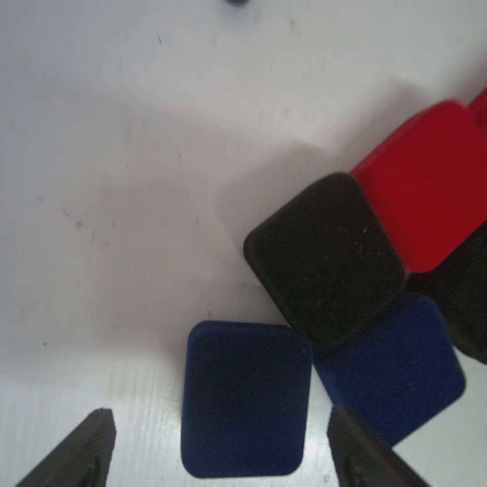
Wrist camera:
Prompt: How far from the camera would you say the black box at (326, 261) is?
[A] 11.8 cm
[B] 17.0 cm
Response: [A] 11.8 cm

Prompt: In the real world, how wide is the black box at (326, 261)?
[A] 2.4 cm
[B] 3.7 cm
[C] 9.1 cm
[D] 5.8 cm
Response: [D] 5.8 cm

